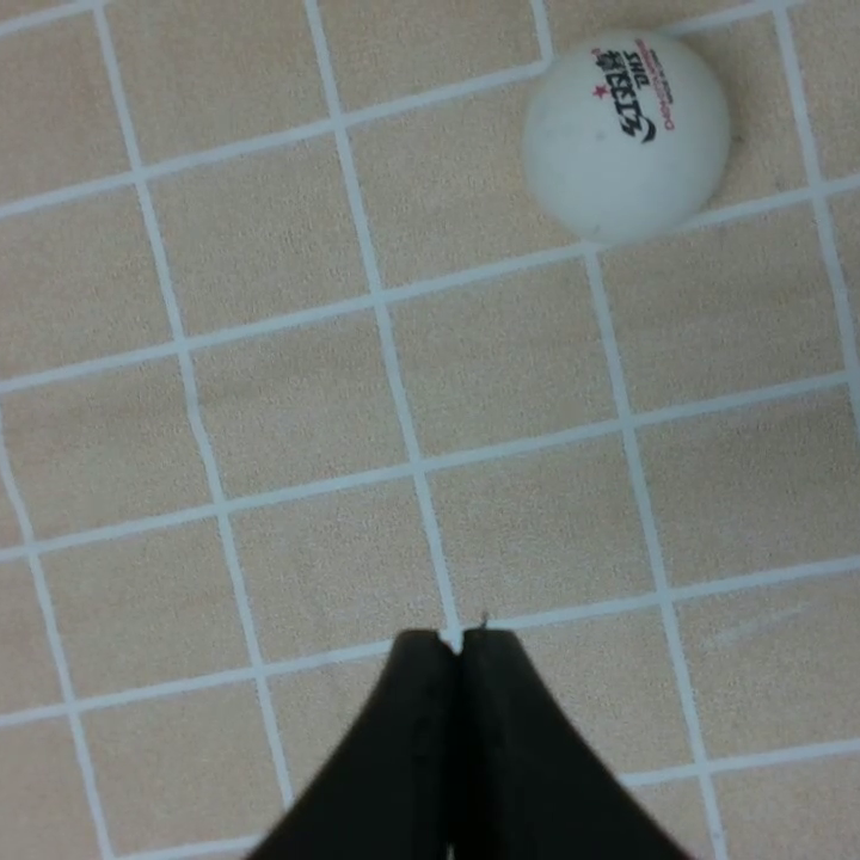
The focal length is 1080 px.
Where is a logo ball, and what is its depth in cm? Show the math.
Pixel: (625, 134)
Edge pixels: (523, 145), (730, 128)
Span in pixels = sqrt((730 - 523)^2 + (145 - 128)^2) = 208 px
Actual span ≈ 3.8 cm
Depth = focal length * actual span / span in pixels = 1080 * 3.8 / 208 = 19.7 cm
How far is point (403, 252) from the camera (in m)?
0.238
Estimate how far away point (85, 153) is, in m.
0.246
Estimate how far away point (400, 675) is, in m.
0.103
